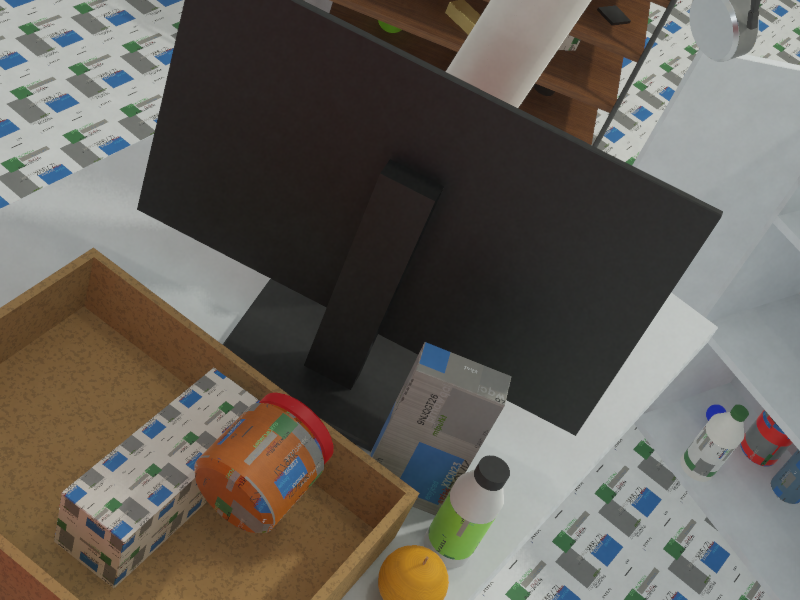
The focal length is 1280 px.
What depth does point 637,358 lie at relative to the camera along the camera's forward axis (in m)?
1.505

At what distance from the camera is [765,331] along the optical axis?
91.52 inches

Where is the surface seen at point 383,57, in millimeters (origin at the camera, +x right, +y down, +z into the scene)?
(-14, -208, 1097)

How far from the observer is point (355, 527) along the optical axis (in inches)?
47.80

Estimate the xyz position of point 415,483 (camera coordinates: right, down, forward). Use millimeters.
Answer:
(15, 176, 1231)

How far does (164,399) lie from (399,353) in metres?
0.266

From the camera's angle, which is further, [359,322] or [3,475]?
[359,322]

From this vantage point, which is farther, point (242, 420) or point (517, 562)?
point (517, 562)

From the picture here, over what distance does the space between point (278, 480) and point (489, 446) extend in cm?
33.6

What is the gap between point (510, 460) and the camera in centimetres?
133.6

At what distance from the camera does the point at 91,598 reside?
108.1 cm

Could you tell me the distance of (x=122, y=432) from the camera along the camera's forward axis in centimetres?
120.6

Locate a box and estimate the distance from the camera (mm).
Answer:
[147,481], 1090 mm

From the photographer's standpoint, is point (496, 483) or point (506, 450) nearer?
point (496, 483)

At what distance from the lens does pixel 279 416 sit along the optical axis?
109.0cm

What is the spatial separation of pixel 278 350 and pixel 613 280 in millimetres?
369

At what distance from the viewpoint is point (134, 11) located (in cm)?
287.7

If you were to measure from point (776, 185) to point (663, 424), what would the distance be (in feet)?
1.984
